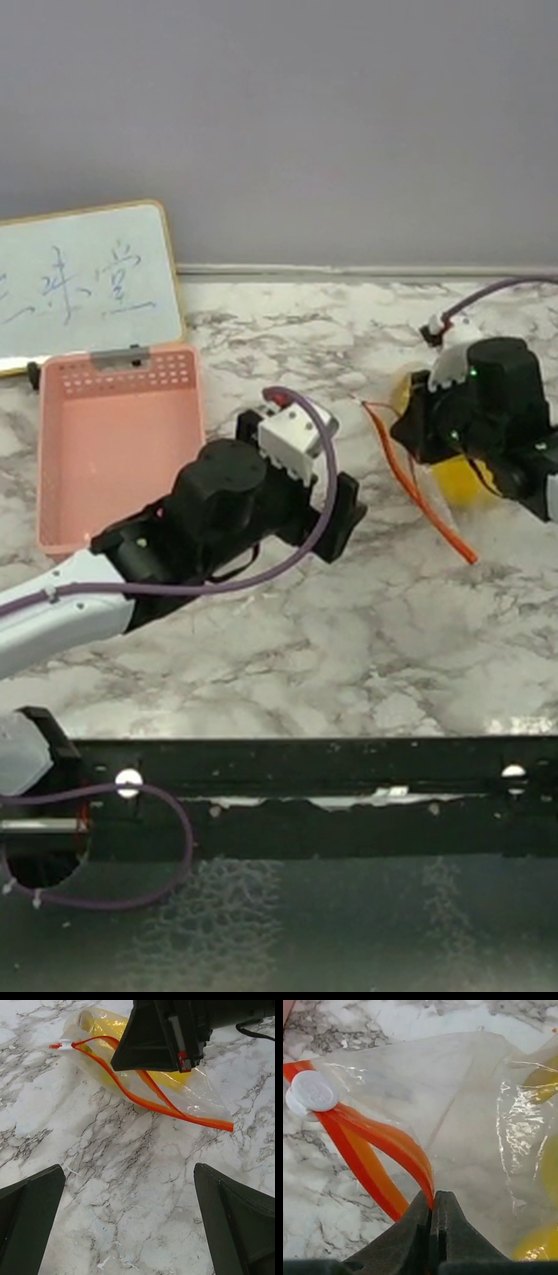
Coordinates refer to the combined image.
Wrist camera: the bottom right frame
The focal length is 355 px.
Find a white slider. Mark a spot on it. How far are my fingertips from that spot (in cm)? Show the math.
Where the fingertips would meet: at (434, 1196), depth ≈ 14.9 cm
White slider: at (312, 1095), depth ≈ 12.4 cm
Ahead = object depth − fingertip depth = 12.4 − 14.9 = -2.5 cm
Right of the fingertips ≈ -4.2 cm
Down from the fingertips ≈ -3.8 cm
Straight-line distance = √(ahead² + right² + down²) = √((-2.5)² + (-4.2)² + (-3.8)²) = 6.2 cm
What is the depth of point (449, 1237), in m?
0.091
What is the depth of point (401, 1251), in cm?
8.3
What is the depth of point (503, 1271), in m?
0.033
